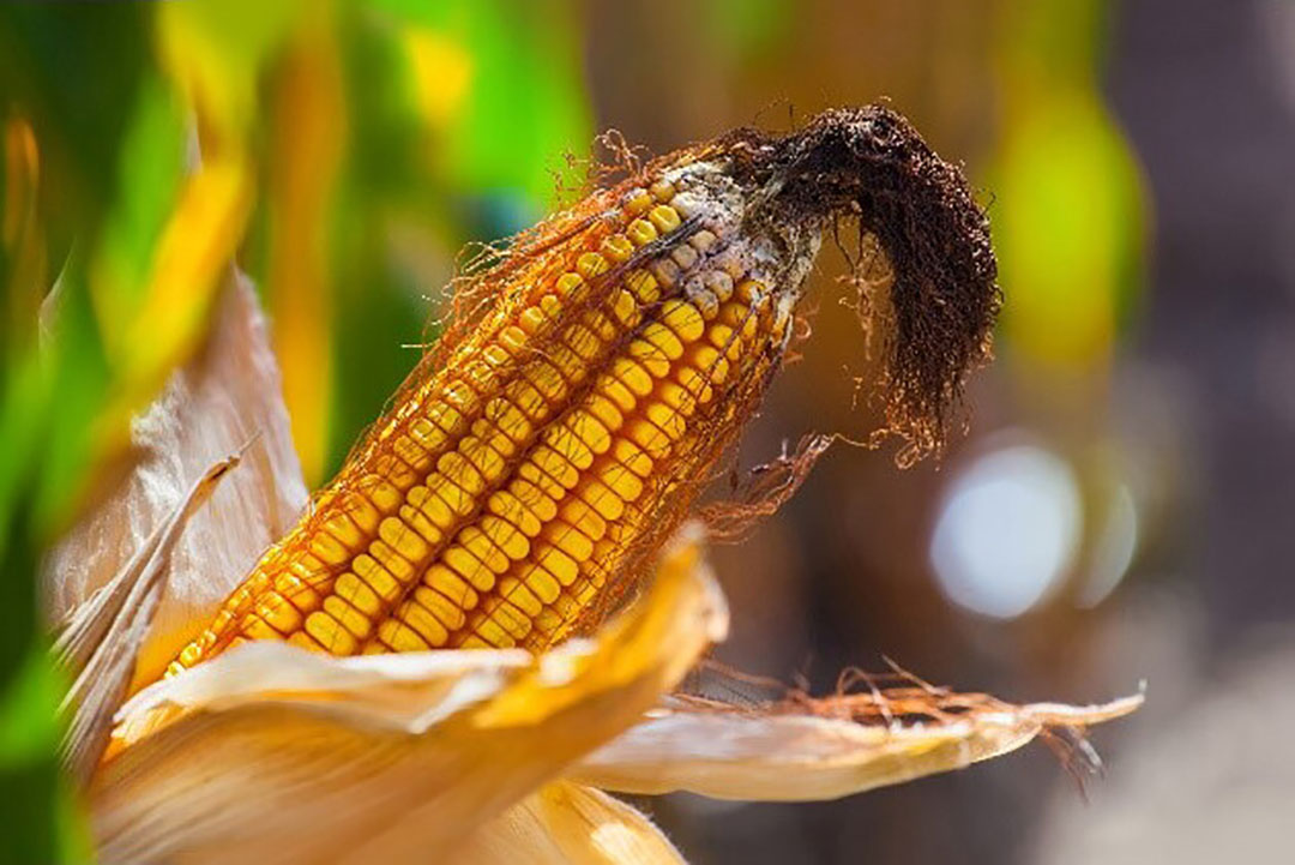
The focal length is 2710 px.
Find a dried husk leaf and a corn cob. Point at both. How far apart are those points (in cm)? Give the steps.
Dried husk leaf: pixel (812, 751), depth: about 46.1 cm
Corn cob: pixel (610, 392), depth: about 48.3 cm
Difference in the image plane: about 7.0 cm
Depth difference = 48.3 - 46.1 = 2.2 cm
Total distance = sqrt(difference in the image plane^2 + depth difference^2) = sqrt(7.0^2 + 2.2^2) = 7.3 cm
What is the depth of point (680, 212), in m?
0.488
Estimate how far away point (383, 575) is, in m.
0.484
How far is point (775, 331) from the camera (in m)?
0.492
